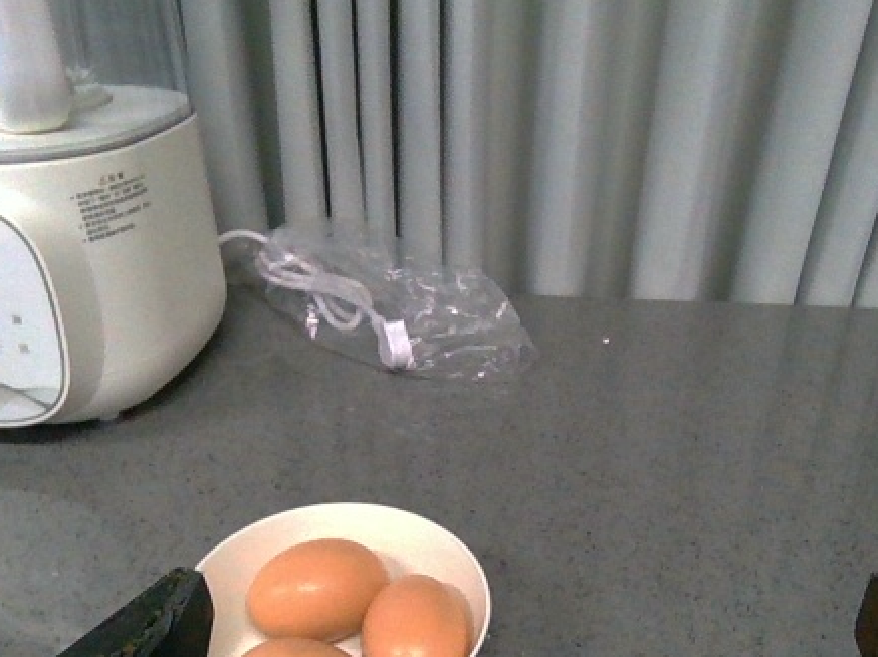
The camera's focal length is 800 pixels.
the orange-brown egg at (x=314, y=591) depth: 0.320m
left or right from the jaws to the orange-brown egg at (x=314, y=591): left
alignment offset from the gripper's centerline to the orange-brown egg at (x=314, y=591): left by 0.065m and down by 0.152m
